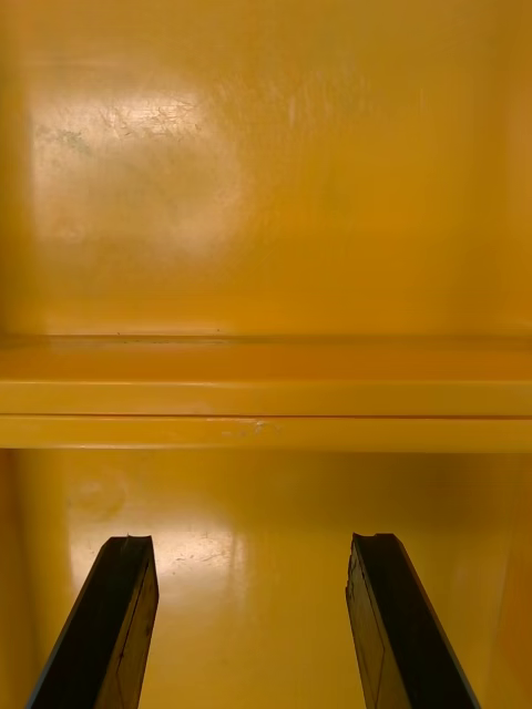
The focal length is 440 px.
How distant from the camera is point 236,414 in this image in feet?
0.59

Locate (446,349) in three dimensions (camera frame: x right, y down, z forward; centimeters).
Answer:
(9.7, 0.3, 22.1)

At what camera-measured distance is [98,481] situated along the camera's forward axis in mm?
256

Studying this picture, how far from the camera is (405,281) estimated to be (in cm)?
22.9

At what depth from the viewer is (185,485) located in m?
0.26

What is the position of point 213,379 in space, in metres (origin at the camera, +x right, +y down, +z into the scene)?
(-0.017, 0.015, 0.180)

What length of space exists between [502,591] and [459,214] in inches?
9.14

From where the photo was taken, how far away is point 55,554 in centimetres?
26.9

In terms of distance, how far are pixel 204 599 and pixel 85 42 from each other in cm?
31.8

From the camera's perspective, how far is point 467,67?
205mm

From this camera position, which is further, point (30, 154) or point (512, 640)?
point (512, 640)

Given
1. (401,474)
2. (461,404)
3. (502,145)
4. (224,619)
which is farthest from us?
(224,619)

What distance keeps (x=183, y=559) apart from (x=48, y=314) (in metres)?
0.17

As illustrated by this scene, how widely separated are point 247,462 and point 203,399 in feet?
0.29

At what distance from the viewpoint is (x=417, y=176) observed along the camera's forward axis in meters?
0.22

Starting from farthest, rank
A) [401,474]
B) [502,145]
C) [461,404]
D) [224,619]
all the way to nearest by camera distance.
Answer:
[224,619] > [401,474] > [502,145] > [461,404]

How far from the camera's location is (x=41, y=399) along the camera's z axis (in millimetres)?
180

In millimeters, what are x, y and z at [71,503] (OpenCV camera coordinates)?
(-111, 96, 260)

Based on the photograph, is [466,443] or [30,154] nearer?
[466,443]

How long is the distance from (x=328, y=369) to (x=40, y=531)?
208mm

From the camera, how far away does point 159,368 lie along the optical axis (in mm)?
194

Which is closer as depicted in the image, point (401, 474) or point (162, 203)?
point (162, 203)

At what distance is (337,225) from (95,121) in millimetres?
131
